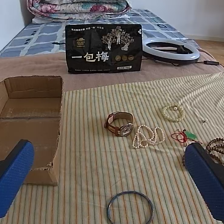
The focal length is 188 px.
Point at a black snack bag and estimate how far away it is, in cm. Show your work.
Pixel: (103, 49)
Edges: (65, 49), (142, 47)
Apparent span = sqrt((142 - 65)^2 + (49 - 47)^2) = 77 px
Real span ≈ 23.7 cm
Depth = focal length * real span / apparent span = 188 * 23.7 / 77 = 57.9 cm
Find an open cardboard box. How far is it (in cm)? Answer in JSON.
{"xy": [21, 123], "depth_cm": 38.5}
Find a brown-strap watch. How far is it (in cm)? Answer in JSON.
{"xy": [120, 124], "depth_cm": 40.4}
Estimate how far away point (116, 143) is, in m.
0.359
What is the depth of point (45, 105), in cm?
44.2
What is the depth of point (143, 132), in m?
0.381
